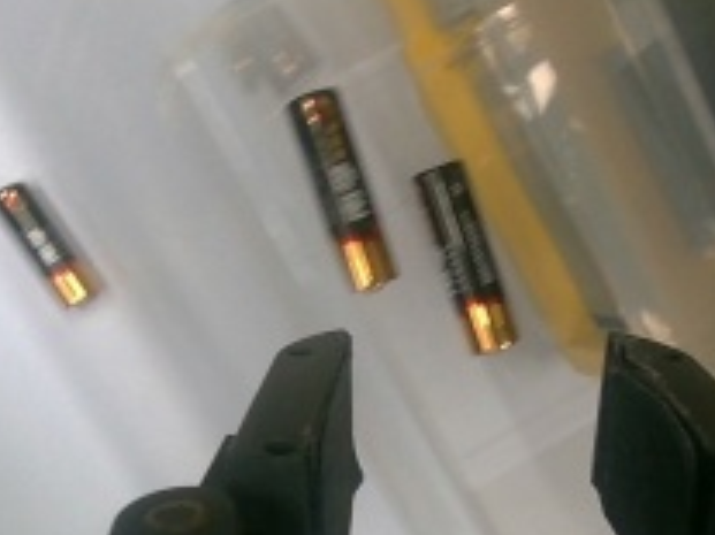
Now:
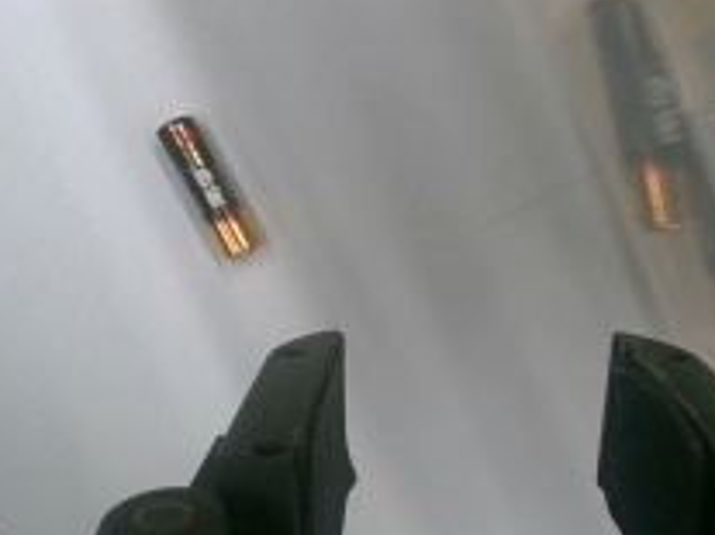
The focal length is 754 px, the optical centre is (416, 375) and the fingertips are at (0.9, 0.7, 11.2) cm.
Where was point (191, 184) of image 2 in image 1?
[26, 244]
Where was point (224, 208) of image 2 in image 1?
[60, 263]
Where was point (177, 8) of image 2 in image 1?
[2, 82]
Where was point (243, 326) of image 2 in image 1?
[93, 367]
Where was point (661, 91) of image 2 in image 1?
[344, 177]
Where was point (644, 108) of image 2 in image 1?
[331, 192]
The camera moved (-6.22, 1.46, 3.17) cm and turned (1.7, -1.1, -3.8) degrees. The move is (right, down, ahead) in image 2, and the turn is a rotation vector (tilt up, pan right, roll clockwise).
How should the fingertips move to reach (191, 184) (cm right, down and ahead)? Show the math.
In image 1: (26, 244)
Lens distortion: small
With the camera's turn undone = (26, 244) rotated by (-1.7, 1.1, 3.8) degrees = (55, 243)
Parallax in x = 55 − 191 = -136 px
Pixels from centre = 55 − 416 = -361 px
Depth = (focal length × move right − pixels from centre × move ahead) ÷ parallax = (754 × (-6.22) − (-361) × 3.17) ÷ (-136) = (-4689.88 − (-1144.37)) ÷ (-136) = -3545.51 ÷ (-136) = 26.1 cm
Right of the camera = (x − centre x) × depth ÷ focal length = (191 − 416) × 26.1 ÷ 754 = -7.8 cm
Down from the camera = (y − centre y) × depth ÷ focal length = (184 − 375) × 26.1 ÷ 754 = -6.6 cm
Offset = (right, down, depth) − fingertips = (-7.8, -6.6, 26.1) − (0.9, 0.7, 11.2) = (-8.7, -7.3, 14.9) cm
Between the fingers? no
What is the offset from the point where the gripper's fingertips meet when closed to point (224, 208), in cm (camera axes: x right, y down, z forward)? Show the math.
In image 1: (60, 263)
Lens distortion: small
With the camera's turn undone = (60, 263) rotated by (-1.7, 1.1, 3.8) degrees = (86, 264)
Parallax in x = 86 − 224 = -138 px
Pixels from centre = 86 − 416 = -330 px
Depth = (focal length × move right − pixels from centre × move ahead) ÷ parallax = (754 × (-6.22) − (-330) × 3.17) ÷ (-138) = (-4689.88 − (-1046.1)) ÷ (-138) = -3643.78 ÷ (-138) = 26.4 cm
Right of the camera = (x − centre x) × depth ÷ focal length = (224 − 416) × 26.4 ÷ 754 = -6.7 cm
Down from the camera = (y − centre y) × depth ÷ focal length = (208 − 375) × 26.4 ÷ 754 = -5.8 cm
Offset = (right, down, depth) − fingertips = (-6.7, -5.8, 26.4) − (0.9, 0.7, 11.2) = (-7.6, -6.5, 15.2) cm
Between the fingers? no
